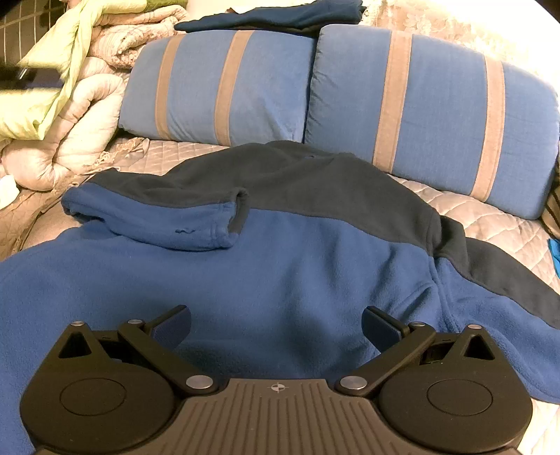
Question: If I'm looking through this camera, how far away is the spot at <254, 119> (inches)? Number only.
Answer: 21.1

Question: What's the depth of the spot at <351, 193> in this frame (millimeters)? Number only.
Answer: 343

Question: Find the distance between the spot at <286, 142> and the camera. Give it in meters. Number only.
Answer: 0.451

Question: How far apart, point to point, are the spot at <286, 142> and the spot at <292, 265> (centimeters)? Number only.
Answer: 26.8

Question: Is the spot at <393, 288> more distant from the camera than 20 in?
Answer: no

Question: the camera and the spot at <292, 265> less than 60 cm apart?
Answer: yes

